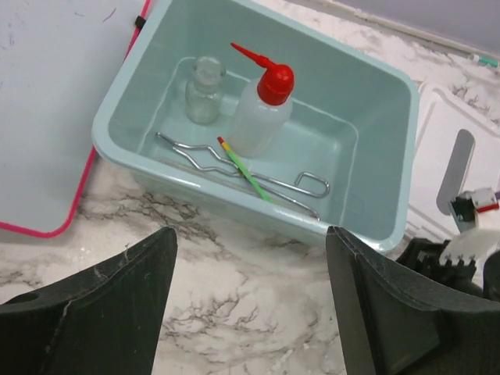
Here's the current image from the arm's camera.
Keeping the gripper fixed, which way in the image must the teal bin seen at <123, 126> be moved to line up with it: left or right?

Right.

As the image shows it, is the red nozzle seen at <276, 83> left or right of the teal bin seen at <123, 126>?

Right.

